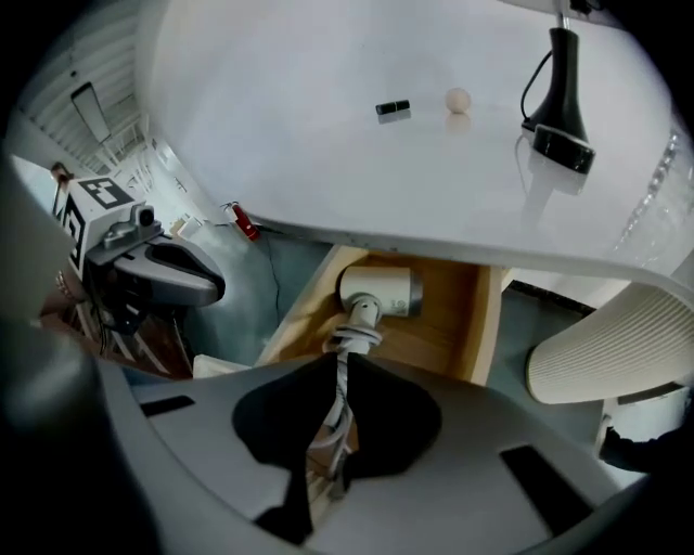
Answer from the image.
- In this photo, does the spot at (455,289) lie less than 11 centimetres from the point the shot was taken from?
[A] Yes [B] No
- [B] No
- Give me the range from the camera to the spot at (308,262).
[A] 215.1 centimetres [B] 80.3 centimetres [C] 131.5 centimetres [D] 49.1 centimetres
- [C] 131.5 centimetres
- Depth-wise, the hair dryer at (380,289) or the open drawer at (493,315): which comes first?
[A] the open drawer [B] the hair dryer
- [A] the open drawer
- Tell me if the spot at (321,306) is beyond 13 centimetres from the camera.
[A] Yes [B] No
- [A] Yes
